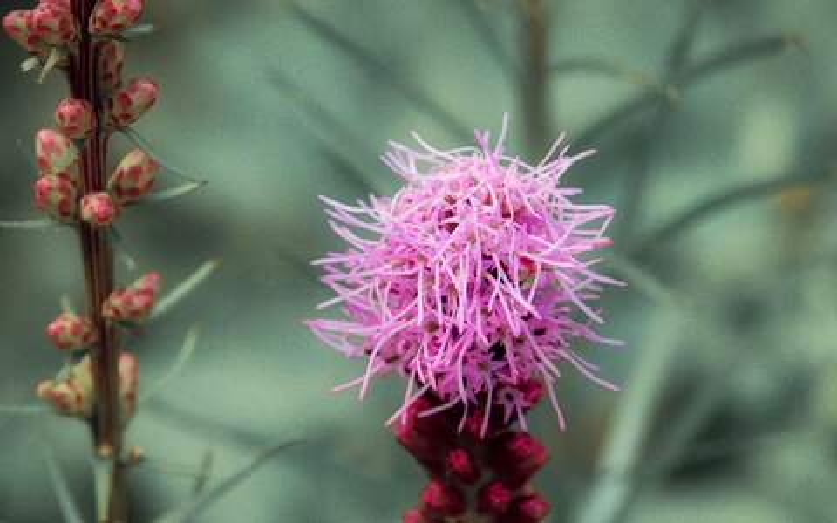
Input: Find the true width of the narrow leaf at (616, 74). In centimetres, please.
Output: 0.3 centimetres
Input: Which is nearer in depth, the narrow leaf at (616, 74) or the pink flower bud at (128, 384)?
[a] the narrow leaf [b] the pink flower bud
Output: b
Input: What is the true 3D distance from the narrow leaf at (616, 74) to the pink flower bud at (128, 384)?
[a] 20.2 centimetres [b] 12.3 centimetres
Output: b
